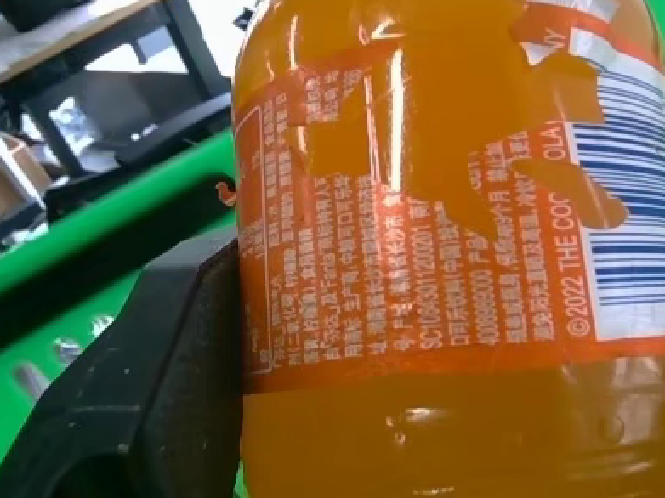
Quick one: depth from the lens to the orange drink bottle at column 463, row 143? 71 millimetres
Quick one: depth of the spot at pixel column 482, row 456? 66 millimetres
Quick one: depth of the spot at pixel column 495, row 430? 66 millimetres
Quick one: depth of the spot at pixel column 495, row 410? 66 millimetres
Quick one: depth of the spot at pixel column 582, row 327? 67 millimetres
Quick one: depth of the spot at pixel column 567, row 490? 65 millimetres
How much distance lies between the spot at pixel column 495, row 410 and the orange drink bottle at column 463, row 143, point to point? 28 millimetres
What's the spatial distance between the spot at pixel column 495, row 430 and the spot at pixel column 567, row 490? 9 millimetres
